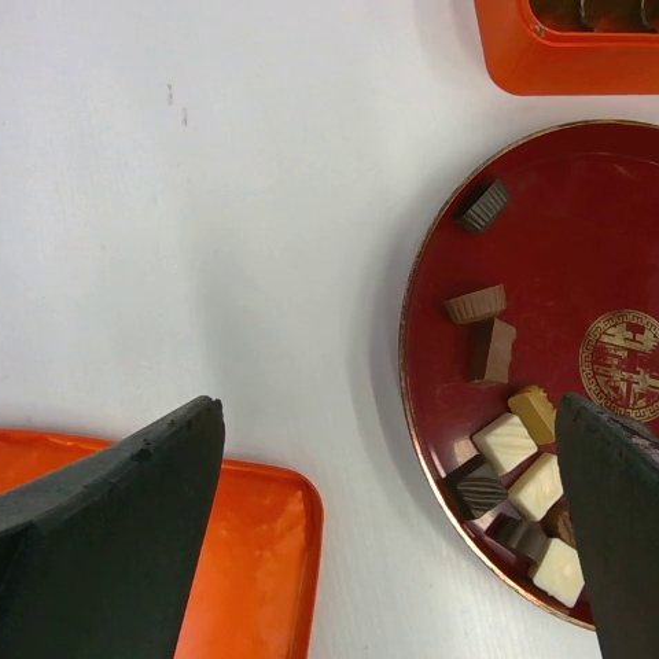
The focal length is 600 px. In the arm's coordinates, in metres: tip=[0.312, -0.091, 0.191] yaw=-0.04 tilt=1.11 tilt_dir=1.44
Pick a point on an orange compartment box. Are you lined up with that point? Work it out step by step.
Orange compartment box: pixel (545, 61)
Going straight down, the gripper lands at: (331, 436)
Offset right in the image ≈ 0.120 m
Offset up in the image ≈ 0.219 m
Image right, in the arm's axes = (cos(yaw), sin(yaw)) = (cos(-0.04), sin(-0.04)) = (0.999, -0.040)
Image up, in the arm's axes = (-sin(yaw), cos(yaw)) = (0.040, 0.999)
Move = offset right * image right + offset up * image up = 0.120 * (0.999, -0.040) + 0.219 * (0.040, 0.999) = (0.129, 0.214) m
Target = tip + move = (0.312, -0.091) + (0.129, 0.214) = (0.441, 0.123) m
Length of the move = sqrt(0.129^2 + 0.214^2) = 0.250 m
Lined up (within 0.02 m)? 0.250 >= 0.02, so no
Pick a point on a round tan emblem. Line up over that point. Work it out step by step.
Round tan emblem: pixel (630, 360)
Going straight down, the gripper lands at: (331, 436)
Offset right in the image ≈ 0.182 m
Offset up in the image ≈ 0.046 m
Image right, in the arm's axes = (cos(yaw), sin(yaw)) = (cos(-0.04), sin(-0.04)) = (0.999, -0.040)
Image up, in the arm's axes = (-sin(yaw), cos(yaw)) = (0.040, 0.999)
Move = offset right * image right + offset up * image up = 0.182 * (0.999, -0.040) + 0.046 * (0.040, 0.999) = (0.184, 0.039) m
Target = tip + move = (0.312, -0.091) + (0.184, 0.039) = (0.496, -0.052) m
Length of the move = sqrt(0.184^2 + 0.039^2) = 0.188 m
Already lined up (within 0.02 m)? 0.188 >= 0.02, so no
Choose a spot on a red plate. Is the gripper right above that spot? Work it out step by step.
Red plate: pixel (645, 243)
Going straight down, the gripper lands at: (331, 436)
Offset right in the image ≈ 0.199 m
Offset up in the image ≈ 0.123 m
Image right, in the arm's axes = (cos(yaw), sin(yaw)) = (cos(-0.04), sin(-0.04)) = (0.999, -0.040)
Image up, in the arm's axes = (-sin(yaw), cos(yaw)) = (0.040, 0.999)
Move = offset right * image right + offset up * image up = 0.199 * (0.999, -0.040) + 0.123 * (0.040, 0.999) = (0.204, 0.115) m
Target = tip + move = (0.312, -0.091) + (0.204, 0.115) = (0.516, 0.024) m
Length of the move = sqrt(0.204^2 + 0.115^2) = 0.234 m
Lined up (within 0.02 m)? 0.234 >= 0.02, so no
